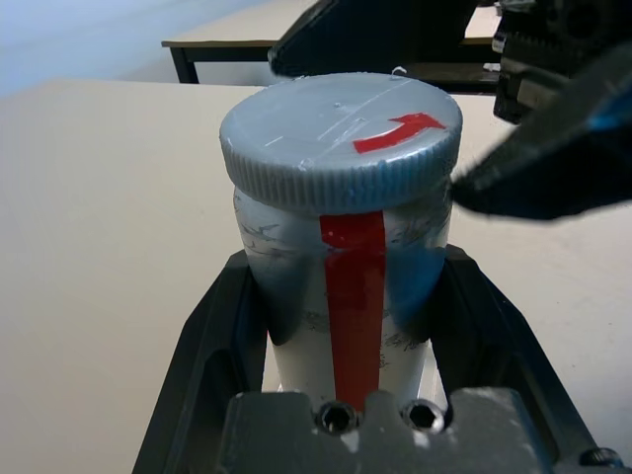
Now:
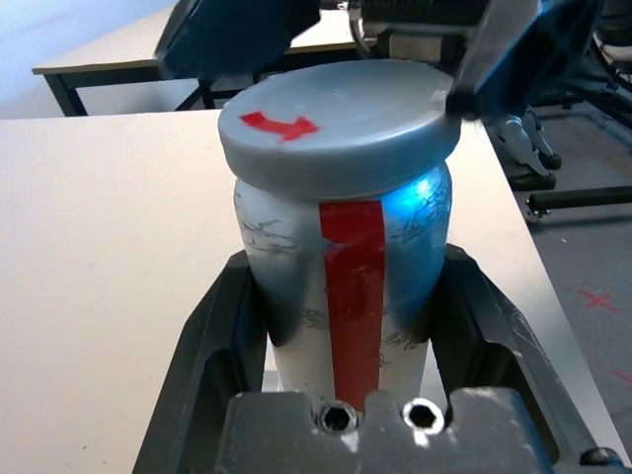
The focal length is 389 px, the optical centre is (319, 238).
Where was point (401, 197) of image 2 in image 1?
moved
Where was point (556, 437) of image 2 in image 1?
on the gripper
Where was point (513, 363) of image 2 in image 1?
on the gripper
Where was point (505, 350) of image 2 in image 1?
on the gripper
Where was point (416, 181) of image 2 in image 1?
moved
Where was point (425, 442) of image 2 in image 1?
on the gripper
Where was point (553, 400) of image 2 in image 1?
on the gripper
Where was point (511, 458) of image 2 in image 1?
on the gripper
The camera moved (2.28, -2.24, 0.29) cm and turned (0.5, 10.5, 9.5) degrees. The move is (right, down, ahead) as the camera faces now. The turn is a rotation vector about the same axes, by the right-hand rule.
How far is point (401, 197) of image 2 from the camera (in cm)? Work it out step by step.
Match in image 1: it moved, so can't triangulate
Depth ≈ 8.0 cm
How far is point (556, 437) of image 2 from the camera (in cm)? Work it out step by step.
Match in image 1: it moves with the camera, so can't triangulate
Depth ≈ 6.2 cm
